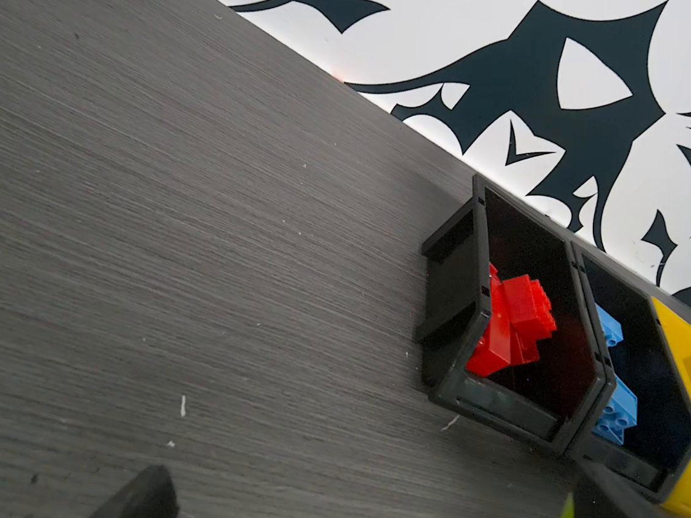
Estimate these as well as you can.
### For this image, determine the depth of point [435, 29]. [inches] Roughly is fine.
Approximately 19 in.

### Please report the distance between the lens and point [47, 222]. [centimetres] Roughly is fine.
Somewhere near 24 cm.

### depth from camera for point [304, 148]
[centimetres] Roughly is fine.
Point [304, 148] sits about 39 cm away.

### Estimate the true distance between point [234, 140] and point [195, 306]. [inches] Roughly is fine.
Best guess: 6 in.

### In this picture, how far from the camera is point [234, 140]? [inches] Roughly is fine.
The depth is 14 in.

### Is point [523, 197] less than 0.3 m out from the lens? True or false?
false

